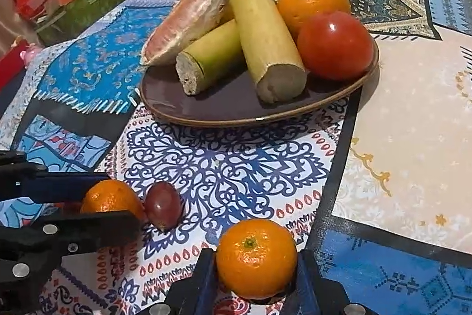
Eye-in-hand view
If the tomato at pixel x=336, y=46 is tapped gently on its right side as the camera sees it, so it shifts a bit, are the peeled pomelo wedge and the tomato at pixel x=336, y=46 further apart or closer together afterwards? Answer: closer together
In a left-right flipped copy of this picture, which side would the tomato at pixel x=336, y=46 be on relative to the peeled pomelo wedge, right or left? Answer: left
If the orange at pixel x=255, y=253 and the peeled pomelo wedge were slid sideways until both sat on one line of sight from the camera, which would block the view of the other, the orange at pixel x=255, y=253 or the peeled pomelo wedge? Answer: the orange
Cropping slivers off the image's upper edge, which object is lost sooner, the peeled pomelo wedge or the orange at pixel x=255, y=253? Answer: the peeled pomelo wedge
